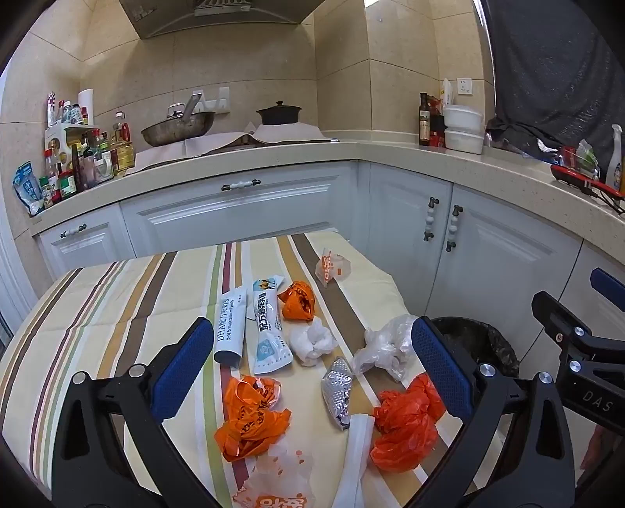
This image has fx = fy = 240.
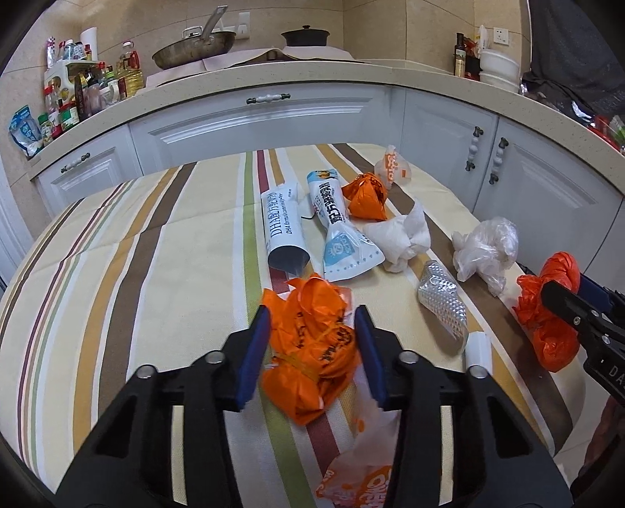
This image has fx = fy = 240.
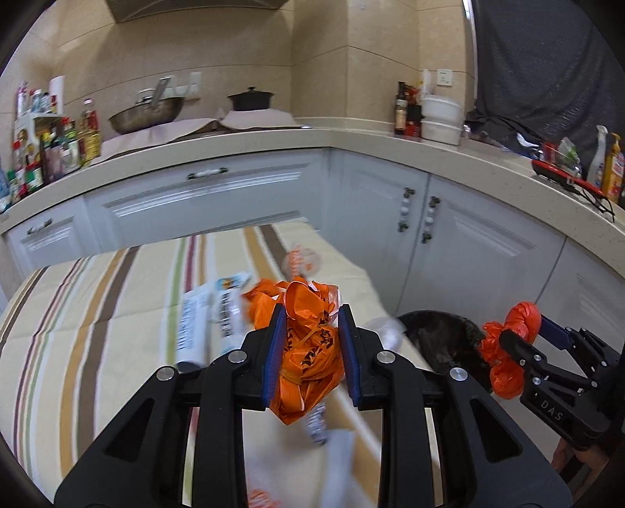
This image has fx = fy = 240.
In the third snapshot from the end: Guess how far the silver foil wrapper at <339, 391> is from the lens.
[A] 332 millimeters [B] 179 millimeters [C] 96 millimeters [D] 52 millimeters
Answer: B
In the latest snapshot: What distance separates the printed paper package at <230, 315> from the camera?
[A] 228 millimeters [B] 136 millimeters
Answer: A
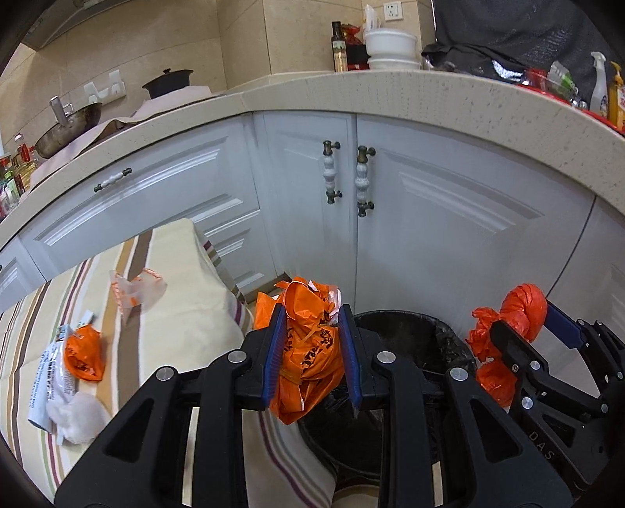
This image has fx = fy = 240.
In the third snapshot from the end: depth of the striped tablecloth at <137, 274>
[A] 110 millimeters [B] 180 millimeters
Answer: B
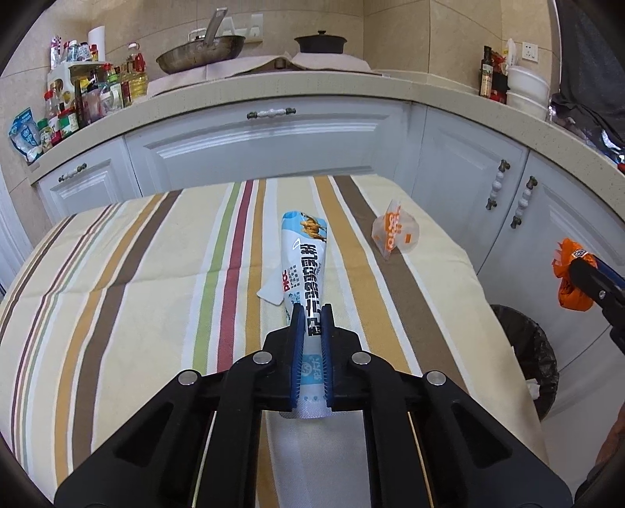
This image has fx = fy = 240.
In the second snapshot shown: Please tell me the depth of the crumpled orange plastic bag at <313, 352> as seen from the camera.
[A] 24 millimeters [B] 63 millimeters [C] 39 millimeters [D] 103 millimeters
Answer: D
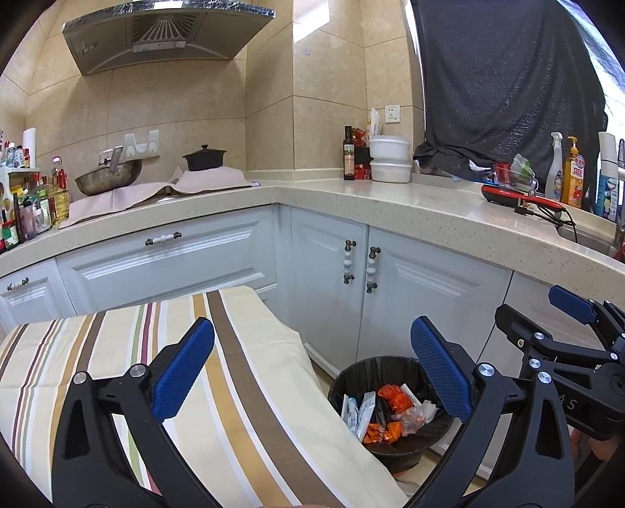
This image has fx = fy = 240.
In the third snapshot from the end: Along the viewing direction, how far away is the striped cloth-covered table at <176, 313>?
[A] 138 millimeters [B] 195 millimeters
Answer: B
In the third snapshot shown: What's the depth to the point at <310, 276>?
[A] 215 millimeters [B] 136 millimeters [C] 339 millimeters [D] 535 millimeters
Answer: C
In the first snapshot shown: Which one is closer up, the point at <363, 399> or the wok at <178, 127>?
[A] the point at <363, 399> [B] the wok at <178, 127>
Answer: A
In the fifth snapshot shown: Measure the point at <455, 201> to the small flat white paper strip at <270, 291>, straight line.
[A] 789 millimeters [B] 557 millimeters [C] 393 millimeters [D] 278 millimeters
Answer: B
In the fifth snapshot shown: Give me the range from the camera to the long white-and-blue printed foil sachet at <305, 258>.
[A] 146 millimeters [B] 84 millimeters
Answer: A
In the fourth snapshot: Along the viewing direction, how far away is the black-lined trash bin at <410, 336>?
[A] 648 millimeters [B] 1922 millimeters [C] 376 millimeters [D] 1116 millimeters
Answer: C
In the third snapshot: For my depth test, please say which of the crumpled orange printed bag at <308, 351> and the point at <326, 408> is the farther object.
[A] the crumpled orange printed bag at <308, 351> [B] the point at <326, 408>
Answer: B
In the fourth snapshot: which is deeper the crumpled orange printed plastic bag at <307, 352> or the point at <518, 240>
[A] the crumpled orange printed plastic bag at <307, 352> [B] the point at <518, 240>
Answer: B
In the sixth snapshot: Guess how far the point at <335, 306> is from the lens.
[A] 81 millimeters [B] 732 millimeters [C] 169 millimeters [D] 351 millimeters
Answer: B
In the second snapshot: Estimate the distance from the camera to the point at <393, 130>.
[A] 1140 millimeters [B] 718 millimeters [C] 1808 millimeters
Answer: B
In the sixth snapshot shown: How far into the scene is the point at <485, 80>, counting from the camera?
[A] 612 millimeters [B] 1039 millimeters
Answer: A
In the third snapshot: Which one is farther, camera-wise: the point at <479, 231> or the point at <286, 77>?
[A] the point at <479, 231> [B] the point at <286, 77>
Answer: B
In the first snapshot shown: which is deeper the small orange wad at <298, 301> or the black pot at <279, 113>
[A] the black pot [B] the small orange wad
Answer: A
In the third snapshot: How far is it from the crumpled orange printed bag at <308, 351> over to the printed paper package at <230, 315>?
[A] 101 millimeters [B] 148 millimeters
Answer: B
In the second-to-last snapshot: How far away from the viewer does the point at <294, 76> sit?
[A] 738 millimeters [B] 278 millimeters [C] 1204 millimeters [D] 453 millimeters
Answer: D
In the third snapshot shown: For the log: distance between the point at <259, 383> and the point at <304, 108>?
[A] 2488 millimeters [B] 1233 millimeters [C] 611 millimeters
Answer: B
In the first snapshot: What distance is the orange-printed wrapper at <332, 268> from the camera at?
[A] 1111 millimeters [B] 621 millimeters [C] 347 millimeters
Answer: C
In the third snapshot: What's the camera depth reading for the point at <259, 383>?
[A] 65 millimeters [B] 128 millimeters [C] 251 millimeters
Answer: A
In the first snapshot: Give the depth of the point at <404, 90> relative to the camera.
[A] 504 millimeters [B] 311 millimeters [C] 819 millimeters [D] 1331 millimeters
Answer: C
